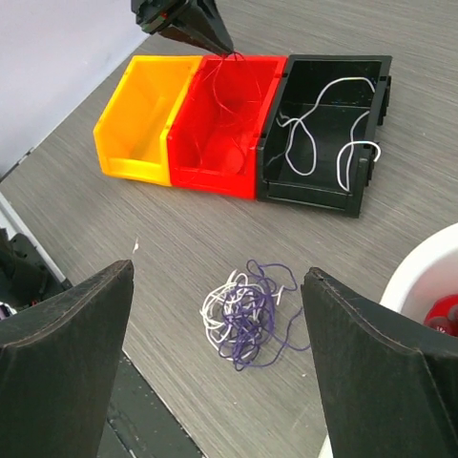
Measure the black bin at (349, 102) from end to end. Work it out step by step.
Actual size ≈ 17.9 cm
Endpoints: (308, 205), (335, 56)
Size in pixels = √((335 − 308)² + (205 − 56)²) = 151 px
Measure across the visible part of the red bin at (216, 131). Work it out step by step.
Actual size ≈ 18.3 cm
Endpoints: (205, 191), (237, 55)
Size in pixels = √((237 − 205)² + (191 − 55)²) = 140 px
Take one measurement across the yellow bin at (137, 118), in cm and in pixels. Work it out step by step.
Actual size ≈ 18.1 cm
Endpoints: (127, 178), (157, 56)
Size in pixels = √((157 − 127)² + (178 − 56)²) = 126 px
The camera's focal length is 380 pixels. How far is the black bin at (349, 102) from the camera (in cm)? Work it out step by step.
Distance = focal length × actual size / size in pixels = 380 × 17.9 / 151 = 45.0 cm
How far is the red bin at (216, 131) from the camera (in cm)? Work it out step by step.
Distance = focal length × actual size / size in pixels = 380 × 18.3 / 140 = 49.7 cm
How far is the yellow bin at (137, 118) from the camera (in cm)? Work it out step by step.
Distance = focal length × actual size / size in pixels = 380 × 18.1 / 126 = 54.6 cm
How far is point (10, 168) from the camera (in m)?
0.721
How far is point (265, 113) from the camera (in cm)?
43.2
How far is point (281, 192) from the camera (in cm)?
43.0
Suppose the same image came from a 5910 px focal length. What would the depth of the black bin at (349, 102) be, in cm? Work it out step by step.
Distance = focal length × actual size / size in pixels = 5910 × 17.9 / 151 = 700.6 cm
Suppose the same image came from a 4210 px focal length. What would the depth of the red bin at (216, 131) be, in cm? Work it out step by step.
Distance = focal length × actual size / size in pixels = 4210 × 18.3 / 140 = 550.3 cm
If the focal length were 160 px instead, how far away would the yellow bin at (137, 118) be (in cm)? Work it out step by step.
Distance = focal length × actual size / size in pixels = 160 × 18.1 / 126 = 23.0 cm
